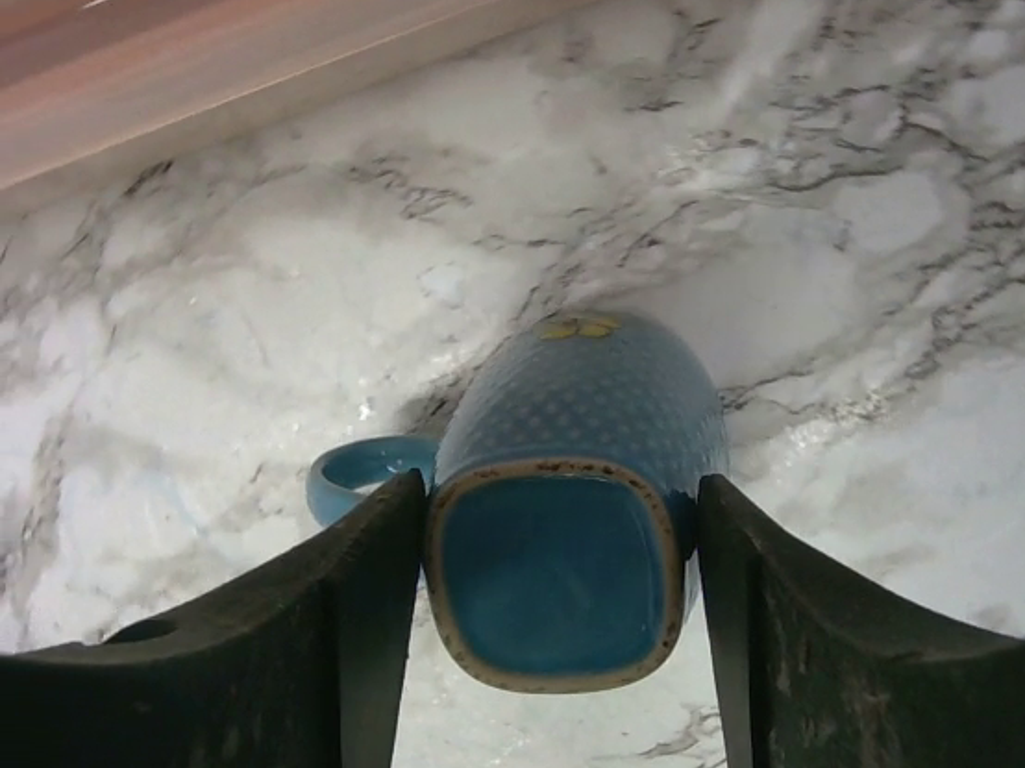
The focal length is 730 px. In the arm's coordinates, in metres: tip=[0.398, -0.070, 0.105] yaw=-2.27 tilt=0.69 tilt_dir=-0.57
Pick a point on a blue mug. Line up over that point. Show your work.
Blue mug: pixel (578, 446)
Spot straight below the gripper: (569, 490)
Offset right in the image: about 0.005 m
Offset up in the image: about 0.013 m
Image right, in the arm's axes = (cos(yaw), sin(yaw)) = (cos(-2.27), sin(-2.27)) = (-0.644, -0.765)
Image up, in the arm's axes = (-sin(yaw), cos(yaw)) = (0.765, -0.644)
Move = offset right * image right + offset up * image up = 0.005 * (-0.644, -0.765) + 0.013 * (0.765, -0.644) = (0.007, -0.012) m
Target = tip + move = (0.398, -0.070) + (0.007, -0.012) = (0.405, -0.082) m
Length of the move = sqrt(0.007^2 + (-0.012)^2) = 0.014 m
Lined up before moving (within 0.02 m)? 0.014 < 0.02, so yes
